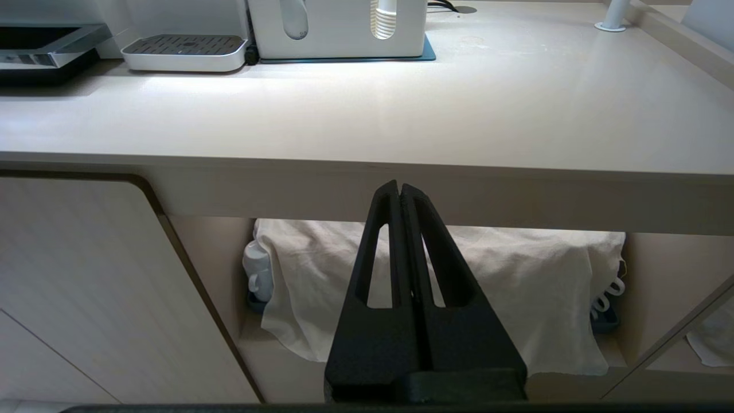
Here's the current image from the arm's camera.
which one is more distant the point at 188,177 or the white cloth located at 516,297
Reply in plain English.
I think the white cloth located at 516,297.
Give me the depth of the point at 293,393. Measure in centimeters. A rough figure will do. Reply in plain English.
94 cm or so.
Compared with the point at 118,185, is the point at 494,56 farther from the camera?
Yes
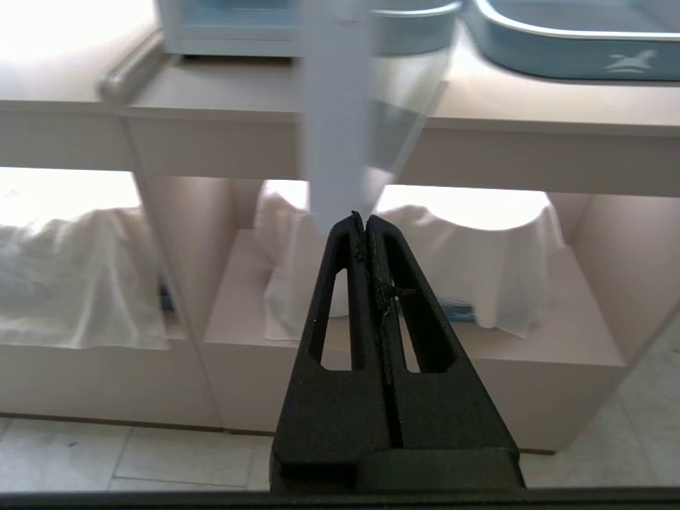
which one is more distant the blue-grey tray located at 608,35 or the point at 159,418
Reply in plain English.
I think the point at 159,418.
Give me the depth of the point at 348,183. Measure in centimeters. A rough figure will do. Reply in plain English.
31 cm or so.
Compared with the point at 156,452, is the point at 142,57 farther from the camera?
No
